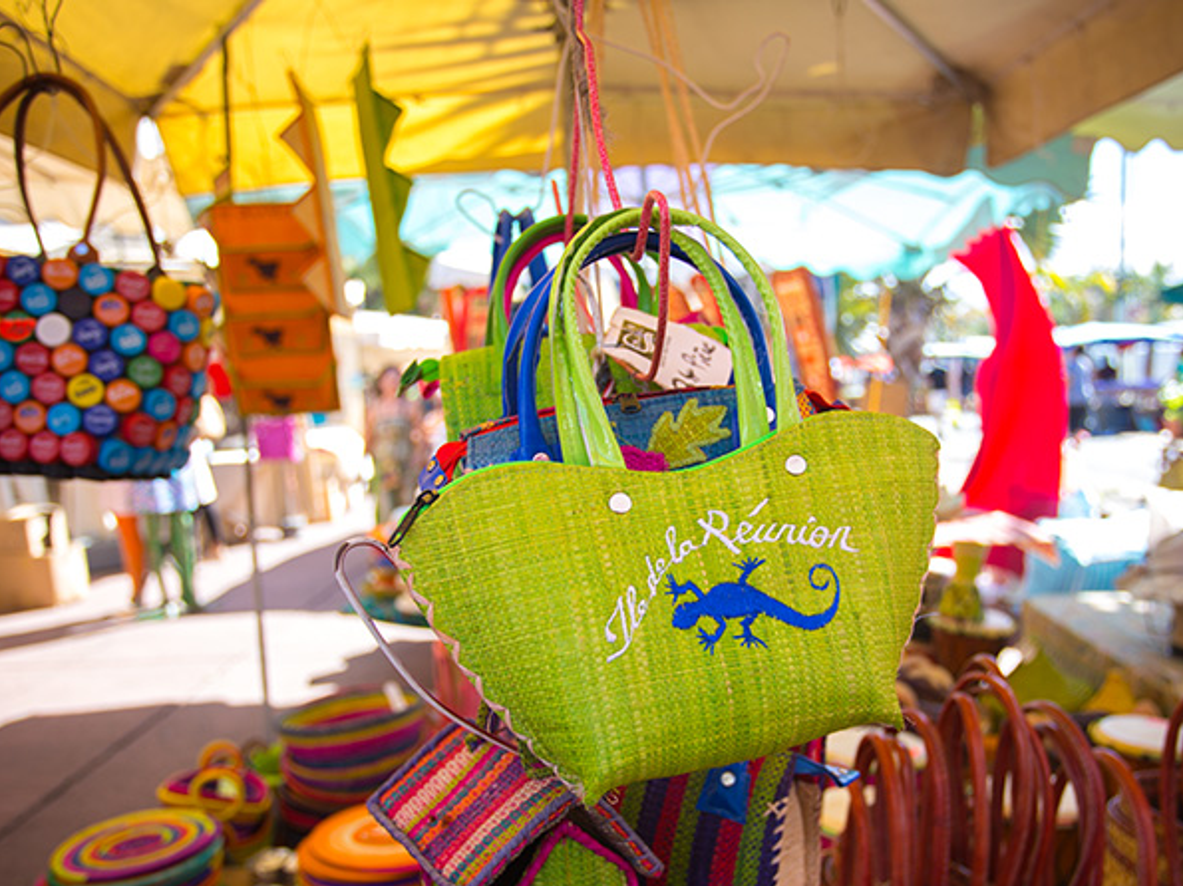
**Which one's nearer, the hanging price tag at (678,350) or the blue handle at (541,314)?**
blue handle

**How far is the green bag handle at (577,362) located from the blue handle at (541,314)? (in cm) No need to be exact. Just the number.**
5

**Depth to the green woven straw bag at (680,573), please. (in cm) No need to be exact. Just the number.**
53

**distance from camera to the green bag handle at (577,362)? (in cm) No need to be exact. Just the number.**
53

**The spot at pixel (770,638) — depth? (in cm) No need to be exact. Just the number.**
53

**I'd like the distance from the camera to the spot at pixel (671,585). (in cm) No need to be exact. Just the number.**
53

